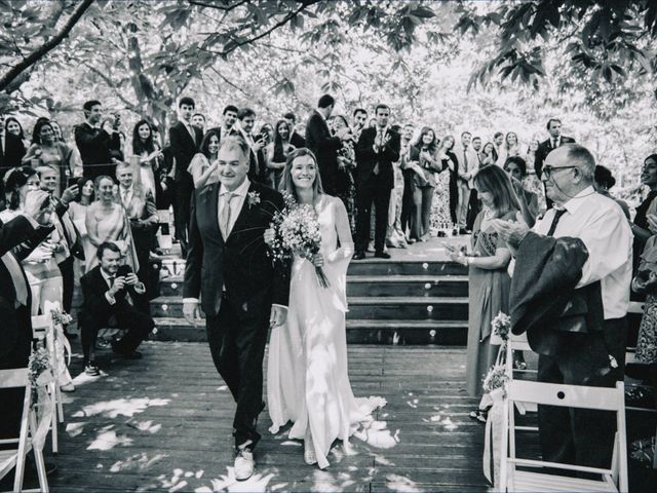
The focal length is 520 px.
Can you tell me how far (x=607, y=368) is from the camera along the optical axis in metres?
3.42

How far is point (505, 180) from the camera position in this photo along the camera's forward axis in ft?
15.5

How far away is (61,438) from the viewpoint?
189 inches

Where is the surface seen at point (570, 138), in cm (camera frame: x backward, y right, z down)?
(-947, 442, -198)

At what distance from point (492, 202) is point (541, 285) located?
167cm

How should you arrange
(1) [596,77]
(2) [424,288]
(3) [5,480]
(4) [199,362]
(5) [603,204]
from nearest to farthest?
1. (5) [603,204]
2. (3) [5,480]
3. (1) [596,77]
4. (4) [199,362]
5. (2) [424,288]

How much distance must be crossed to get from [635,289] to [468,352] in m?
1.59

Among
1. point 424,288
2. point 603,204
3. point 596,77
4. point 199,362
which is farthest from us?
point 424,288

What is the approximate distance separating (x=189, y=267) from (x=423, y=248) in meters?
7.13

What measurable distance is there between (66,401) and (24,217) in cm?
302

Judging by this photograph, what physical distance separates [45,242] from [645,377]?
6.97 meters

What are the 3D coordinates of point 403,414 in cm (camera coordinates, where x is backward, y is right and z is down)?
(-512, 75, 166)

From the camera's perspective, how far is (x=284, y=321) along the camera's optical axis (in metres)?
4.41

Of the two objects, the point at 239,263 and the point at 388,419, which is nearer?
the point at 239,263

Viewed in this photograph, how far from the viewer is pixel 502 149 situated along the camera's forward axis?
11.9 meters

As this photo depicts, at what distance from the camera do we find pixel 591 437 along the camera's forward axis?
3457 mm

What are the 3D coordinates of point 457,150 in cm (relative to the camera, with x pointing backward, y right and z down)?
(-1302, 324, -241)

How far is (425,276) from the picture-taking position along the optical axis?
8.81m

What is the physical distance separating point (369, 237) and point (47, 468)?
7.04 meters

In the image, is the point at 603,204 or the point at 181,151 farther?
the point at 181,151

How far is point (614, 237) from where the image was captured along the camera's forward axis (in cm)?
323

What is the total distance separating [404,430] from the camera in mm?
4758

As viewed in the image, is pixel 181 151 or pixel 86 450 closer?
pixel 86 450
